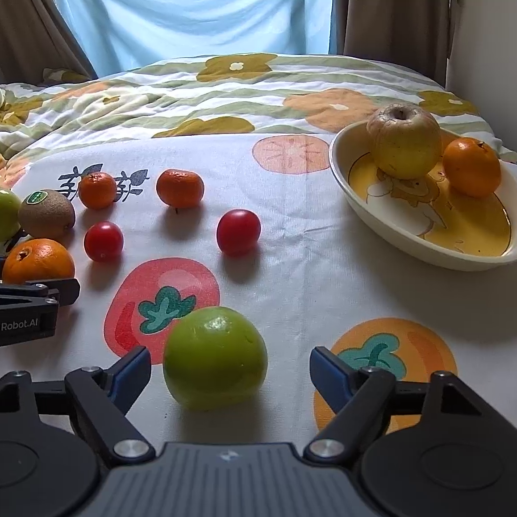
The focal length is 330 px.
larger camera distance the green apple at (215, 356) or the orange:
the orange
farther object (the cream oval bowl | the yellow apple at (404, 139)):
the yellow apple
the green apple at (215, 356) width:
0.042 m
